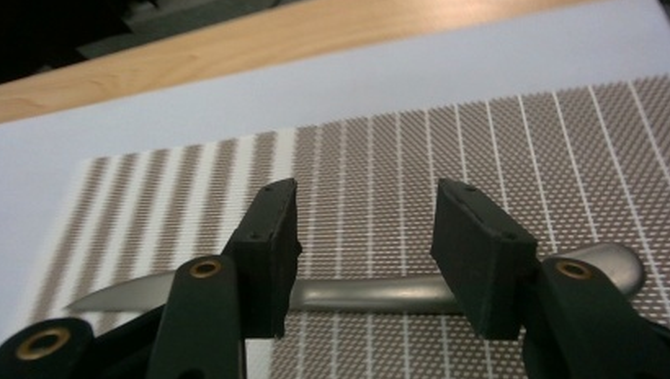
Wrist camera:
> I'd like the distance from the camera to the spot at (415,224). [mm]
139 mm
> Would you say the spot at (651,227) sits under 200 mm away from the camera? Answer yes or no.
yes
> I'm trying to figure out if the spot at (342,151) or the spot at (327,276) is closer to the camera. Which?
the spot at (327,276)
